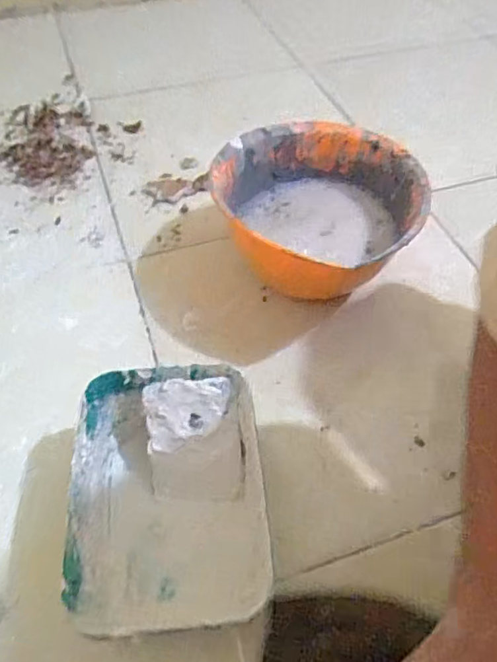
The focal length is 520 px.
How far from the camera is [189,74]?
1.253 metres

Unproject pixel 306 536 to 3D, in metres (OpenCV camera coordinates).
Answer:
(0.049, 0.174, 0.437)

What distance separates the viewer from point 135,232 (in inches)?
26.62

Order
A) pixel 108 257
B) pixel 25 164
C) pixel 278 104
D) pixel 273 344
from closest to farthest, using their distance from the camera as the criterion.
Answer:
pixel 273 344
pixel 108 257
pixel 25 164
pixel 278 104

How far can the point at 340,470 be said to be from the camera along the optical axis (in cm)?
47.5

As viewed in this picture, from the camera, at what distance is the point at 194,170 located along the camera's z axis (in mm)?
767

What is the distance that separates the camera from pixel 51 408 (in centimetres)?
51.3

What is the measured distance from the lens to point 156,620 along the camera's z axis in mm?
392

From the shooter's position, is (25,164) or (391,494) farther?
(25,164)

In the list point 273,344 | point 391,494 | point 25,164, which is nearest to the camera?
point 391,494

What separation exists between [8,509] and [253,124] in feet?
2.644

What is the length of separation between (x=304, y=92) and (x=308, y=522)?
2.528 ft

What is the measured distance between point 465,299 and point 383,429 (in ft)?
0.686

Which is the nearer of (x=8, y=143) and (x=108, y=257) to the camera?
(x=108, y=257)

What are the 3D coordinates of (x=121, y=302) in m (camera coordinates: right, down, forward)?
(-0.148, -0.034, 0.604)

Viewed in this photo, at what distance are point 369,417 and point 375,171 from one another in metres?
0.290

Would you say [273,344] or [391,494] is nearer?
[391,494]

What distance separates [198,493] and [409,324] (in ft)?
1.001

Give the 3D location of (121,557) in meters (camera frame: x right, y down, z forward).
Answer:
(-0.101, 0.181, 0.412)

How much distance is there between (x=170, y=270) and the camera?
636 millimetres

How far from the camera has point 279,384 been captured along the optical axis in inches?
20.81

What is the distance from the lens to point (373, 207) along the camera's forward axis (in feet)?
1.966

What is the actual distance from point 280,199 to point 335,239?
92mm
